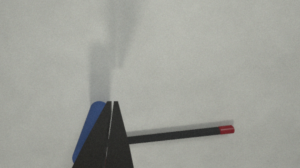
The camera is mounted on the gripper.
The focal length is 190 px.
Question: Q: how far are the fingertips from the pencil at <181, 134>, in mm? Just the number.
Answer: 87

